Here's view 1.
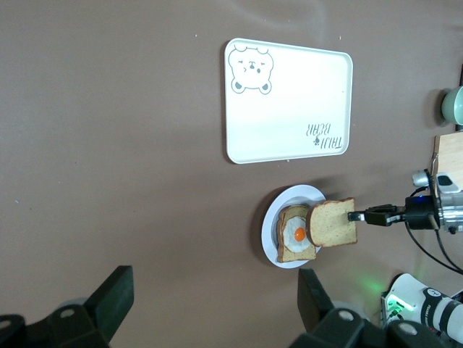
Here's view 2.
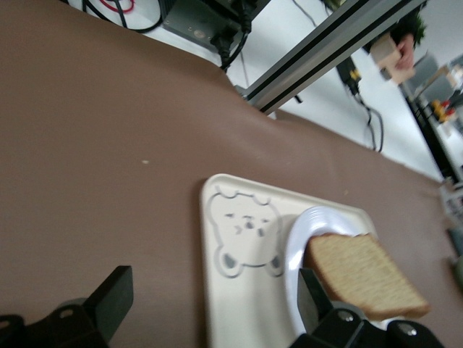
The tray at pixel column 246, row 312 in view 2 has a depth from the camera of 28.0 centimetres.
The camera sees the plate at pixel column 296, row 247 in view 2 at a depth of 32.0 centimetres.
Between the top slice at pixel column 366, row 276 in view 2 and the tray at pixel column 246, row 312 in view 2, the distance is 15.7 centimetres.
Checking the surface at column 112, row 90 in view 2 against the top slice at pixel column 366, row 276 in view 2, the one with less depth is the surface at column 112, row 90 in view 2.
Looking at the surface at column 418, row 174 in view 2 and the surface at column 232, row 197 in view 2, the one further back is the surface at column 418, row 174 in view 2.
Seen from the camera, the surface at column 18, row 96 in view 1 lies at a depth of 44.5 centimetres.
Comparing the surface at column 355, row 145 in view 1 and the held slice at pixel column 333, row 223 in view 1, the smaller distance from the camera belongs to the held slice at pixel column 333, row 223 in view 1.
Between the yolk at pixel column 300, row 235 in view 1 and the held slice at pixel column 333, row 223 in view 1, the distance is 8.8 centimetres.
